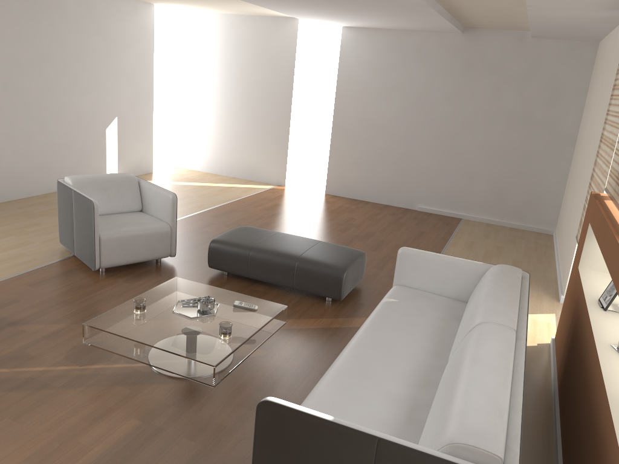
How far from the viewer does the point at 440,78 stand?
294 inches

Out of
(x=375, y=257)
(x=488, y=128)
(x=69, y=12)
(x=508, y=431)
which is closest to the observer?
(x=508, y=431)

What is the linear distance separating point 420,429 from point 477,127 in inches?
232

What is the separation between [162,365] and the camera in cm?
298

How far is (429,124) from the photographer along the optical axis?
25.2 ft

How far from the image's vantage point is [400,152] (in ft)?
26.0

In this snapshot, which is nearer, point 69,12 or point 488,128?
point 69,12

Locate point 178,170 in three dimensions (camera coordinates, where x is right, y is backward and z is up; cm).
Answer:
(-227, -927, 107)

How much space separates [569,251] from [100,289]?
4.31m

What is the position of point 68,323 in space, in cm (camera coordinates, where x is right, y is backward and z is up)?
(-167, -371, -63)

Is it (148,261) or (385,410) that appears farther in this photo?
(148,261)

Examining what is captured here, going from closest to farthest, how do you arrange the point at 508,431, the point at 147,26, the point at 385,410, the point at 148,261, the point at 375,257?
the point at 508,431, the point at 385,410, the point at 148,261, the point at 375,257, the point at 147,26

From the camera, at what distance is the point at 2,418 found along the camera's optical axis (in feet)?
8.86

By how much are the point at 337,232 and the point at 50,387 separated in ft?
13.2

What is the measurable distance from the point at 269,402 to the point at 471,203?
250 inches

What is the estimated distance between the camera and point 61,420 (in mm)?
2734

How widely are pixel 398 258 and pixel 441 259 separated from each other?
0.31 m

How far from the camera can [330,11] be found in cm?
613

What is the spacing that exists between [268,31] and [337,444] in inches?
296

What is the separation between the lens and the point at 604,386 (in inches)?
83.8

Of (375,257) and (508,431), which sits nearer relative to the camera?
(508,431)

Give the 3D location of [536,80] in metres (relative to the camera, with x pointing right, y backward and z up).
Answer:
(2.97, -7.02, 1.98)

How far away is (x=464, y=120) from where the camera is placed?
7.48 meters
